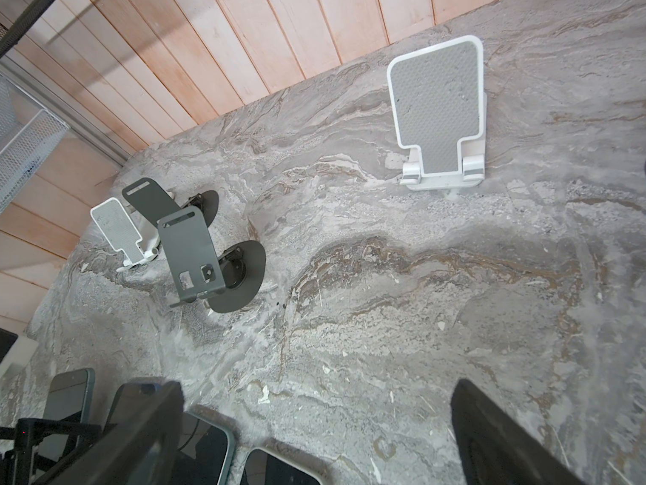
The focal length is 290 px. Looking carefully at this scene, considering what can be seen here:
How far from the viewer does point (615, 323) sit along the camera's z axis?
0.558ft

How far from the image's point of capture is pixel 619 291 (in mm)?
176

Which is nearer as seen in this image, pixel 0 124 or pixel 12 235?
pixel 0 124

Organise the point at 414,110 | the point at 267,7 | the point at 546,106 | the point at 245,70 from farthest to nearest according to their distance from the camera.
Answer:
the point at 245,70 > the point at 267,7 > the point at 546,106 > the point at 414,110

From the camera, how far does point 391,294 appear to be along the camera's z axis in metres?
0.238

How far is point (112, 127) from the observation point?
26.43 inches

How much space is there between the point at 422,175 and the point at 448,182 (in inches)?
0.90

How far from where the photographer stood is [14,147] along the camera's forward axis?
49.7 centimetres

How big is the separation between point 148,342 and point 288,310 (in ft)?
0.658

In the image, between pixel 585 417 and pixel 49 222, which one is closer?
pixel 585 417

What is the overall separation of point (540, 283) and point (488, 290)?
0.100 feet

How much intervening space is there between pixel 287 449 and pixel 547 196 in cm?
26.5

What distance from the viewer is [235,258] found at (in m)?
0.333

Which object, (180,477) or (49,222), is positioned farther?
(49,222)

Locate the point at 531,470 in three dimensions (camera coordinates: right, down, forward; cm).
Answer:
(4.4, 4.5, 6.3)

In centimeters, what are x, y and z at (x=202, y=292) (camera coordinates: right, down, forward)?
(-11.6, 4.4, 27.1)

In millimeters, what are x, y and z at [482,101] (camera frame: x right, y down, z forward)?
(115, -96, 207)

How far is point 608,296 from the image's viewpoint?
177 mm

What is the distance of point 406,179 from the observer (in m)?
0.256

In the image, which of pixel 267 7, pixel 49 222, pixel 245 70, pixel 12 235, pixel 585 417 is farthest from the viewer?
pixel 49 222

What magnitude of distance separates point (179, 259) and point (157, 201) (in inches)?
5.09

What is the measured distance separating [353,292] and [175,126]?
596 mm

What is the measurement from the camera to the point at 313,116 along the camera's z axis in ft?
1.351
